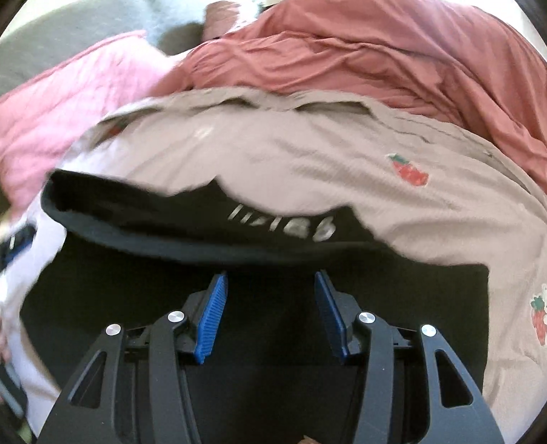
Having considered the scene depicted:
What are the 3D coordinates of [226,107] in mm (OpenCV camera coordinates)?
(-90, -221, 376)

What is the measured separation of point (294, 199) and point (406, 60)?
379 mm

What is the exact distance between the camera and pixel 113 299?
0.462 ft

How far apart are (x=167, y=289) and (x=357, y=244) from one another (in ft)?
0.483

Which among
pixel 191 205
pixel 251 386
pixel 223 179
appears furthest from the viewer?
pixel 223 179

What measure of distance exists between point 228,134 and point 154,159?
0.120m

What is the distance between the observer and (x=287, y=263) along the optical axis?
0.139 metres

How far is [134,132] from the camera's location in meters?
0.345

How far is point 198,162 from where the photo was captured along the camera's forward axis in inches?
10.74

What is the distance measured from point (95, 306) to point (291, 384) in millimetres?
172

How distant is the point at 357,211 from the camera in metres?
0.203

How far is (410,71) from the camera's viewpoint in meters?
0.287

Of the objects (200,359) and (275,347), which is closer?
(200,359)

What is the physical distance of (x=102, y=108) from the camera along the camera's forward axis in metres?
0.397

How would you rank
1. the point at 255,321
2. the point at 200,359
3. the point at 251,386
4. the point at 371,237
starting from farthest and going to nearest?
the point at 371,237 > the point at 255,321 > the point at 251,386 > the point at 200,359

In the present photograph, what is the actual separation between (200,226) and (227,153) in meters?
0.149

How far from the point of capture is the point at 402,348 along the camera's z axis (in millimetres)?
60

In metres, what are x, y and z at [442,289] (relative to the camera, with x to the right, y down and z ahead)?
(0.136, 0.055, 0.132)

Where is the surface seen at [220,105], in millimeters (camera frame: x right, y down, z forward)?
(-102, -228, 378)

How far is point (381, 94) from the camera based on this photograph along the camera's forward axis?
0.348m

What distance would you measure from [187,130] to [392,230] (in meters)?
0.343

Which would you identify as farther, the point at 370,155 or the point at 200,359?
the point at 370,155

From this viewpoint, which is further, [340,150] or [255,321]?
[340,150]
